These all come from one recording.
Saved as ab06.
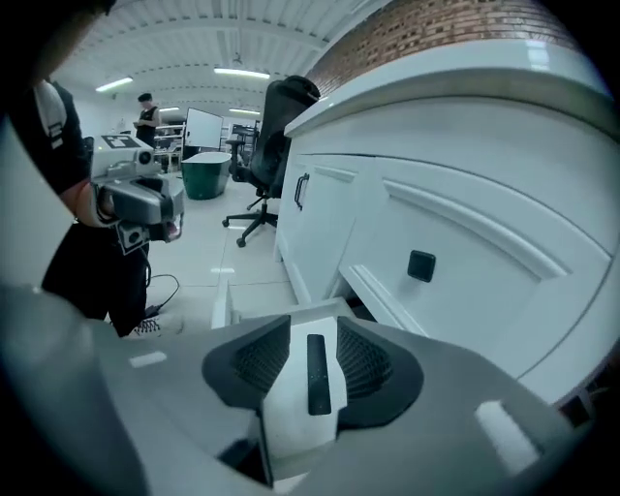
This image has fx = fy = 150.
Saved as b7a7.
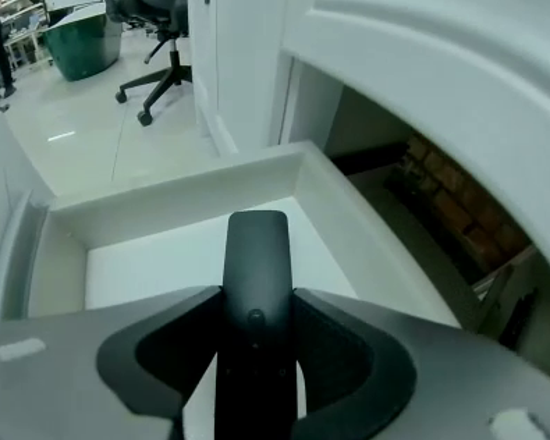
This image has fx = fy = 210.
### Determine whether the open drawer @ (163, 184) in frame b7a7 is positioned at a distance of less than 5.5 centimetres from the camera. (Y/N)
N

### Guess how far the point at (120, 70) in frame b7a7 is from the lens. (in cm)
120.8

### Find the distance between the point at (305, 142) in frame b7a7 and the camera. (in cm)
18.2

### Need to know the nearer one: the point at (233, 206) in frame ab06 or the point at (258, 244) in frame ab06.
point at (258, 244) in frame ab06

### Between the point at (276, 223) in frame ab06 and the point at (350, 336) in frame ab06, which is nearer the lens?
point at (350, 336) in frame ab06

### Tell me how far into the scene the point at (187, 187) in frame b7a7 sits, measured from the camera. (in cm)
14.9

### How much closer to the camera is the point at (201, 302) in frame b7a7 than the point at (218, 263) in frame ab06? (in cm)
74.5

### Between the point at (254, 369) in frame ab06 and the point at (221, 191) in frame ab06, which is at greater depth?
point at (221, 191) in frame ab06

